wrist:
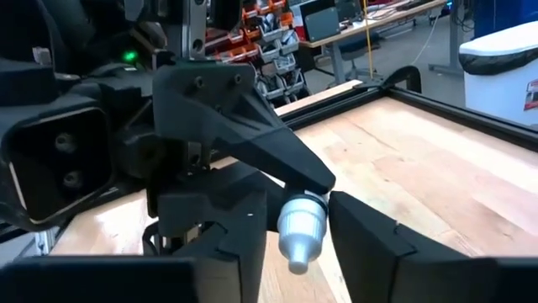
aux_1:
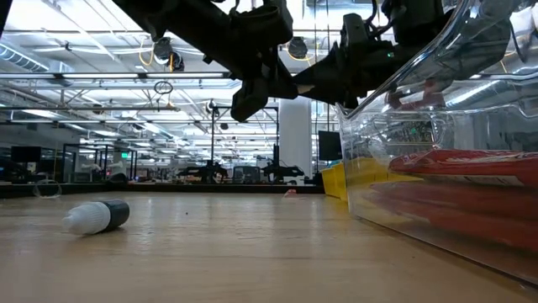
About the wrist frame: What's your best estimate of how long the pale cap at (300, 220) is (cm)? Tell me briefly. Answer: 2.8cm.
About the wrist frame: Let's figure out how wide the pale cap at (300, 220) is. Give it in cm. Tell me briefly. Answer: The pale cap at (300, 220): about 1.6cm.
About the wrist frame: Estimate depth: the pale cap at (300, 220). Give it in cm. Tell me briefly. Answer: Depth: 9.6cm.
